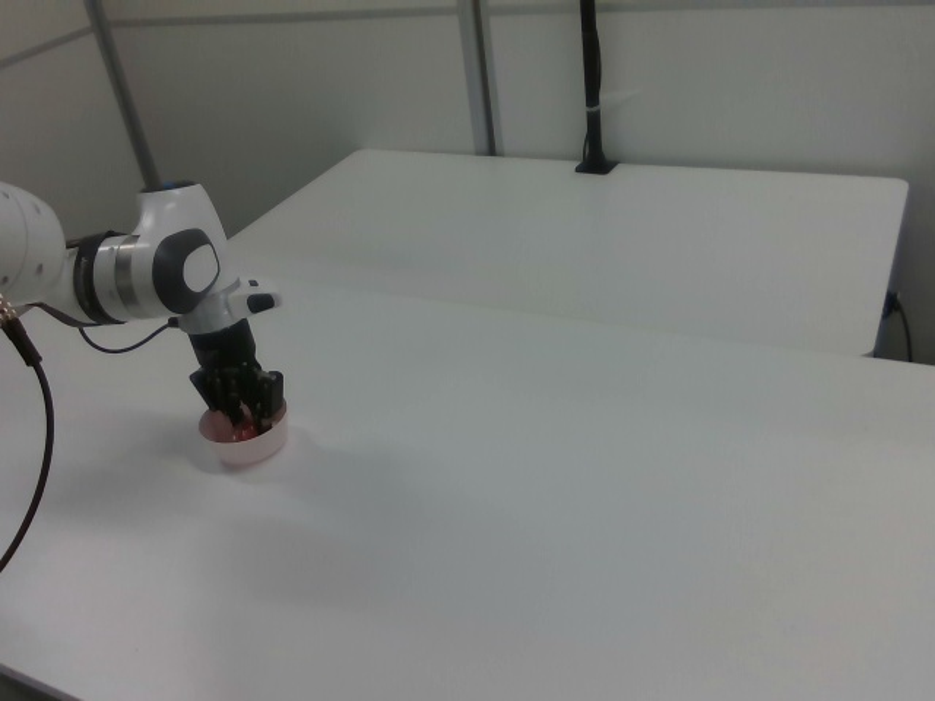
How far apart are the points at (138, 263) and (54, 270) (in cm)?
17.9
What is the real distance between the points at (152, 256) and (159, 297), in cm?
4.4
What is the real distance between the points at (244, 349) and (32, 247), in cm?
39.9
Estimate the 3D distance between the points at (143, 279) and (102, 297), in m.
0.057
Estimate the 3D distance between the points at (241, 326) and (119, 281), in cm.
18.8
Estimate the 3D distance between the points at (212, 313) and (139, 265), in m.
0.138
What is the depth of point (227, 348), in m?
1.108
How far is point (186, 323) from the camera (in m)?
1.086
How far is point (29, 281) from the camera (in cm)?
75.6
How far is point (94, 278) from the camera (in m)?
0.968
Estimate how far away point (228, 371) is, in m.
1.149
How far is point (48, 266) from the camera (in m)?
0.768
